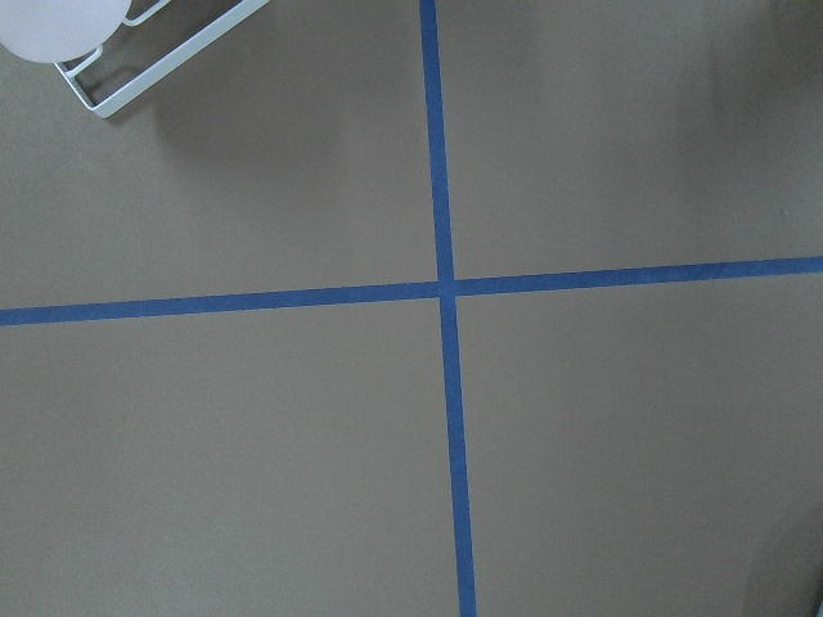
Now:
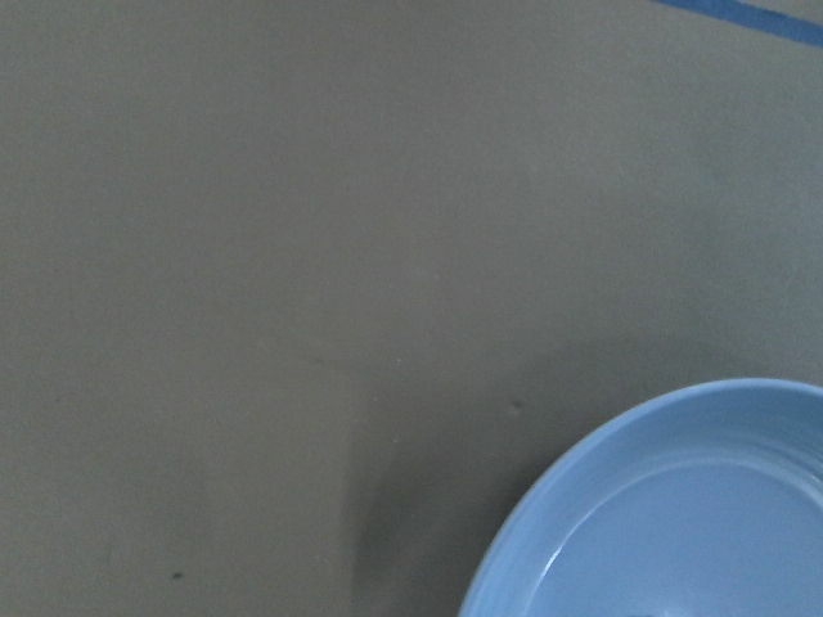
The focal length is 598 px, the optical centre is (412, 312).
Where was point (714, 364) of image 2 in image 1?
out of view
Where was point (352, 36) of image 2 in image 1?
[684, 352]
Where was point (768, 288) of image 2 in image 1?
out of view
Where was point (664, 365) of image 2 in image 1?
out of view
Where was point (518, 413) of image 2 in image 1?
[815, 535]
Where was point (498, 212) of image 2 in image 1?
[783, 428]
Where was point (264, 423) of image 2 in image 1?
[684, 564]
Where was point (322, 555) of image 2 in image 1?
out of view
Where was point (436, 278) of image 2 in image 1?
[756, 472]
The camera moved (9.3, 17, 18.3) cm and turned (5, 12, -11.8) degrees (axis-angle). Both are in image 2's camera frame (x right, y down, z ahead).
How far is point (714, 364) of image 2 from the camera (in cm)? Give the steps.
Same point in image 1: out of view, so can't triangulate
Depth by eye ≈ 20.9 cm
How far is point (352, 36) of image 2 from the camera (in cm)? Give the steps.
Same point in image 1: (684, 352)
Lens distortion: small
Corrected for the turn = (684, 352) rotated by (-5, -12, 11.8) degrees = (529, 440)
Parallax in y = 440 - 36 = 404 px
Pixels from centre = 440 - 312 = 128 px
Depth = (focal length * move down - pixels from centre * move ahead) / parallax = (598 * 17 - 128 * 18.3) / 404 = (10166 - 2342.4) / 404 = 7823.6 / 404 = 19.4 cm
